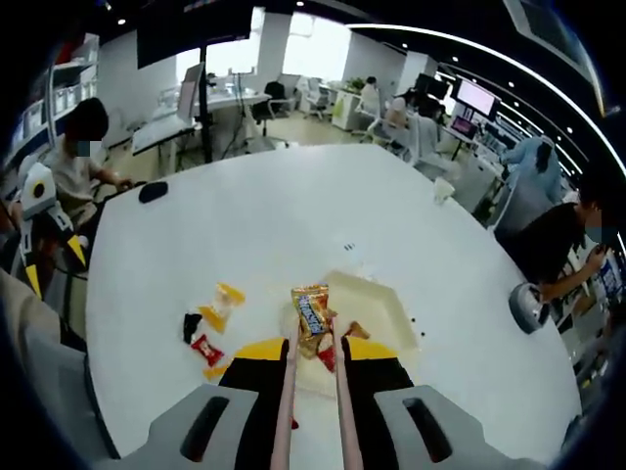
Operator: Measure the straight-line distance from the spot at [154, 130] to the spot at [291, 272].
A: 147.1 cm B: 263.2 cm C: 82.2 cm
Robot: C
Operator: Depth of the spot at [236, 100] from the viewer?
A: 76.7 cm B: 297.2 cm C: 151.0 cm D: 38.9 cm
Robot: C
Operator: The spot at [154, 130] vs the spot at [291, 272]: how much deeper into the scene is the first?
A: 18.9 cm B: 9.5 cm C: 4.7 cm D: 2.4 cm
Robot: A
